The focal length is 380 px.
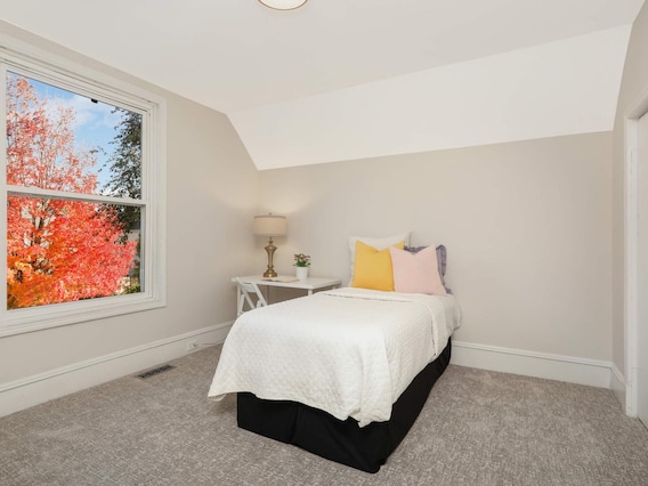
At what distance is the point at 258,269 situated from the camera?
14.8 ft

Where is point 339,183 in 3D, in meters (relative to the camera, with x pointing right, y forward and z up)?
(0.16, 3.99, 0.64)

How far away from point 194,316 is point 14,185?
5.94 feet

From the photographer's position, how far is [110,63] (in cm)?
289

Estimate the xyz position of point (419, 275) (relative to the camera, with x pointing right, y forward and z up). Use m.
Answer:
(0.78, 3.10, -0.27)

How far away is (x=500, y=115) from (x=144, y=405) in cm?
338

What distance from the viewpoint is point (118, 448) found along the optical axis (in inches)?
76.4

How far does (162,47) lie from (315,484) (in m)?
2.86

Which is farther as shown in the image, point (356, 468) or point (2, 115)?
point (2, 115)

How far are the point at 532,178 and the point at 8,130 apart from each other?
380 cm

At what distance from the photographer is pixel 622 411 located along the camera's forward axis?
2.38 metres

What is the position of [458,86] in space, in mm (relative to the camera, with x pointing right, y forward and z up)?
(1057, 2971, 1238)

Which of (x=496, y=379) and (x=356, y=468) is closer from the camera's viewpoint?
(x=356, y=468)

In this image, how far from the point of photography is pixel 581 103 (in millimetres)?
2758

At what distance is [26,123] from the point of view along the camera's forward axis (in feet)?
8.30

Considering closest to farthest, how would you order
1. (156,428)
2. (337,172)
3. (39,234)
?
(156,428)
(39,234)
(337,172)

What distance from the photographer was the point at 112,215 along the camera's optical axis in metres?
3.08

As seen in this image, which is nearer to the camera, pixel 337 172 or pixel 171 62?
pixel 171 62

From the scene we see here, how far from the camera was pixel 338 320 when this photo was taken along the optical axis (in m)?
2.08

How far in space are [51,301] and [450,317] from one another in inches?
117

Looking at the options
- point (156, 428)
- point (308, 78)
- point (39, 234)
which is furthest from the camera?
point (308, 78)

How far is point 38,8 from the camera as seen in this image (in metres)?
2.23

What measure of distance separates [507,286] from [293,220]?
2286mm
